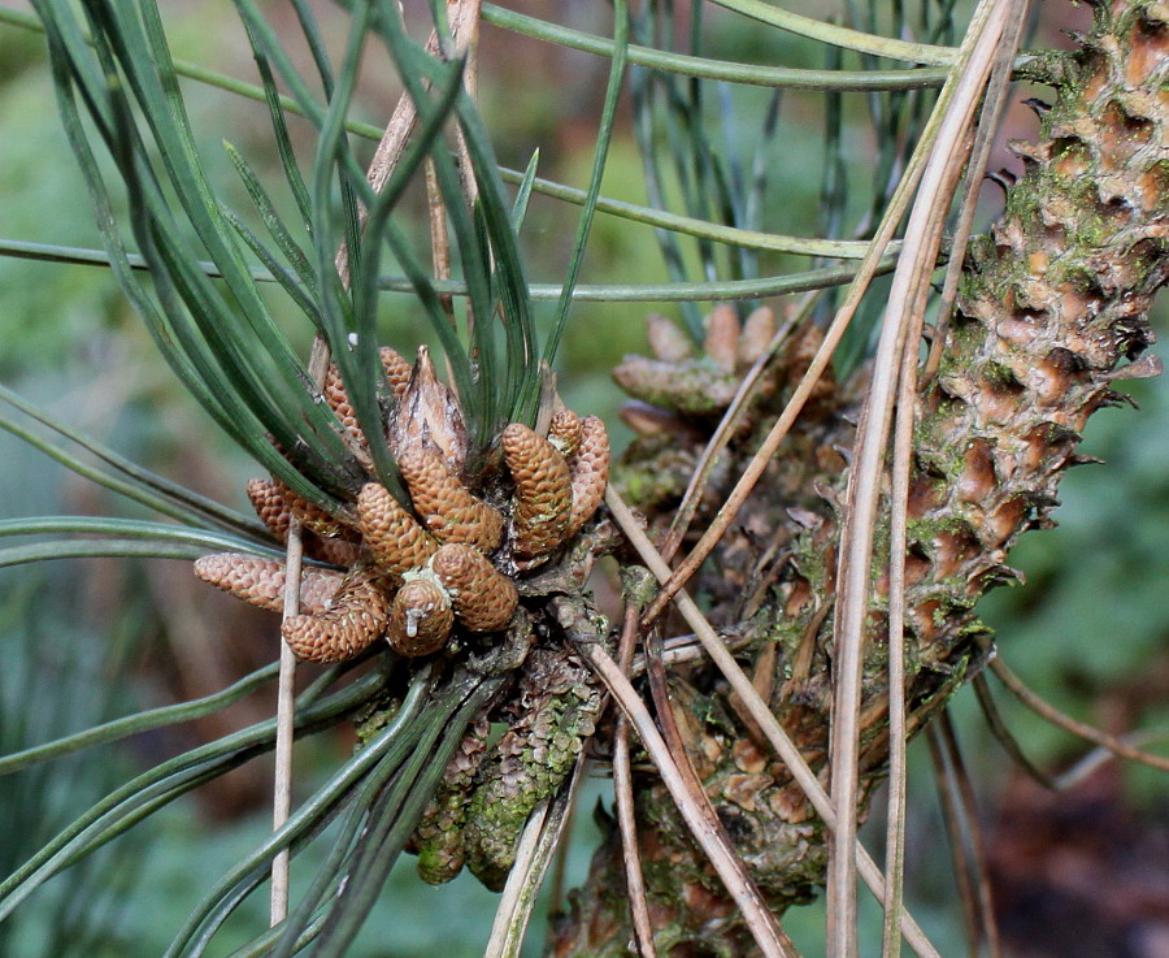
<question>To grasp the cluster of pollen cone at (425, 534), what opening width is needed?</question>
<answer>4.3 cm</answer>
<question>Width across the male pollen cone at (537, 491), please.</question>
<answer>0.6 cm</answer>
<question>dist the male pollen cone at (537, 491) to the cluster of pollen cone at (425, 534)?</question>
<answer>1.3 cm</answer>
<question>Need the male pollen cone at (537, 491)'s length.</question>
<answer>1.4 cm</answer>
